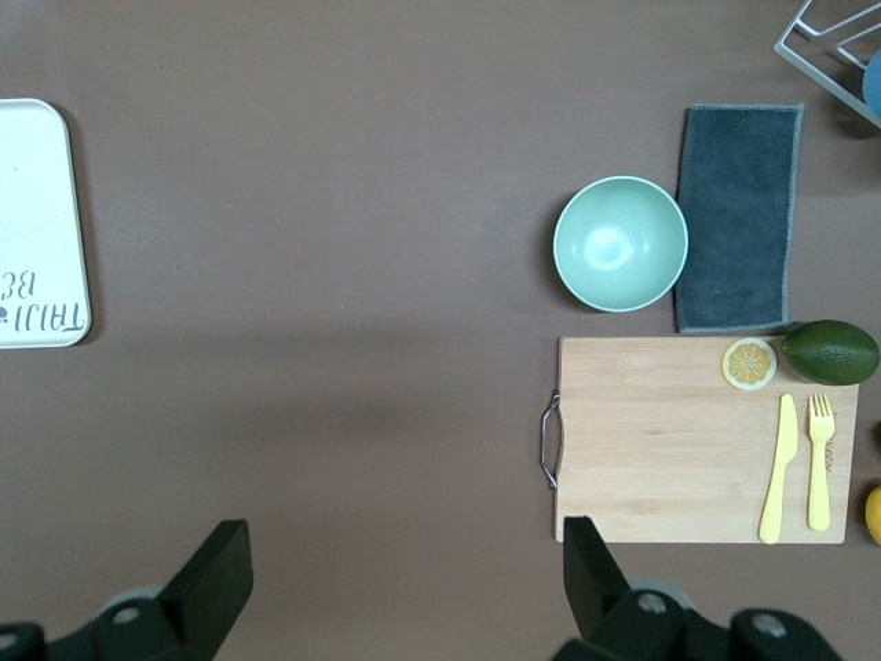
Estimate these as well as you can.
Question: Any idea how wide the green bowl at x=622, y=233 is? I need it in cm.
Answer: 13.2 centimetres.

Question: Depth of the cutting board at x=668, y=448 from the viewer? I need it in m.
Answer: 0.592 metres.

